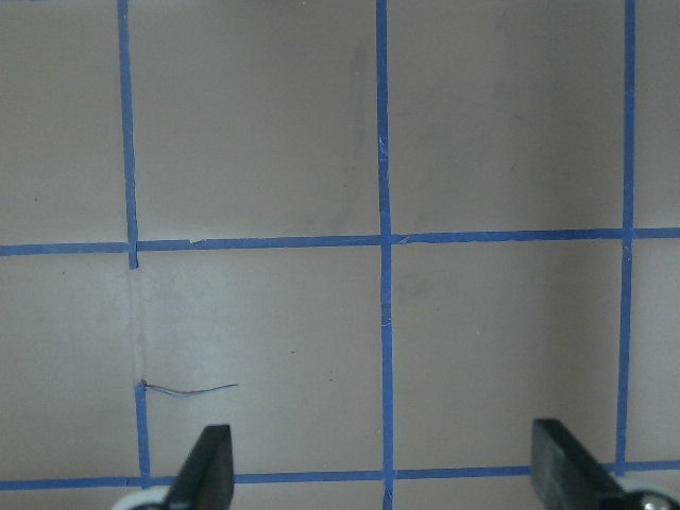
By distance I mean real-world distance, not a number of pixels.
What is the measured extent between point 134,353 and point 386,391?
0.832 ft

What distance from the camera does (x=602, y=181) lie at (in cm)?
48.1

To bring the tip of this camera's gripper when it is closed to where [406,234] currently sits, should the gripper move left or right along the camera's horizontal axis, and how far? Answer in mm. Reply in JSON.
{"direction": "right", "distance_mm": 51}

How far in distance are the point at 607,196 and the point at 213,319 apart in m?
0.405

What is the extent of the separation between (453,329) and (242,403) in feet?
0.731

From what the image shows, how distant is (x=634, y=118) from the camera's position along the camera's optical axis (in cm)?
47.7

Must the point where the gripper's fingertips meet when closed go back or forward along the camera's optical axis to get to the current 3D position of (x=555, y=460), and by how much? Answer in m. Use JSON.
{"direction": "back", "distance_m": 0.031}

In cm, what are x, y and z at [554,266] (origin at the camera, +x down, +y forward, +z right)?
(1.1, 48.8, 20.9)

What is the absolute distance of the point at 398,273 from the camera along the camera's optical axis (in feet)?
1.598

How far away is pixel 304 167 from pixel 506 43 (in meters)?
0.225

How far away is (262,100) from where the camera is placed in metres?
0.471

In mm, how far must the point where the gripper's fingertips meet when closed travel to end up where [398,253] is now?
333

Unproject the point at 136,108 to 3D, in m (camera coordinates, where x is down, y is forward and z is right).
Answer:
(-0.139, 0.470, -0.196)

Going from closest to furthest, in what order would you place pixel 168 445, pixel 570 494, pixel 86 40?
pixel 570 494 < pixel 86 40 < pixel 168 445

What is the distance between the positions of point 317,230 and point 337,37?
0.600 feet

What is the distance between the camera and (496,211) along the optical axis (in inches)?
19.02

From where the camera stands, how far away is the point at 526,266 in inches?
19.20

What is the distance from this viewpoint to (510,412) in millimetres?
499

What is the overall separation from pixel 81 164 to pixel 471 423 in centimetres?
46.1

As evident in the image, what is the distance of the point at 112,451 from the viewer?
0.499 m

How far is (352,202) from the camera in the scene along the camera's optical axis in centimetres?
48.1

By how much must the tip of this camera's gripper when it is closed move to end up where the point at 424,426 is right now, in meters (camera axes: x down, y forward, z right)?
(0.116, 0.340, 0.071)

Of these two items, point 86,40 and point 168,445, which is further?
point 168,445

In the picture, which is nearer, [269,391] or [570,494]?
[570,494]

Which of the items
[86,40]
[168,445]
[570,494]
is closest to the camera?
[570,494]

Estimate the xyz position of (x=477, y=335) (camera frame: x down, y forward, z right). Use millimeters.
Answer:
(80, 493, 135)

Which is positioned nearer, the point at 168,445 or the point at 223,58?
the point at 223,58
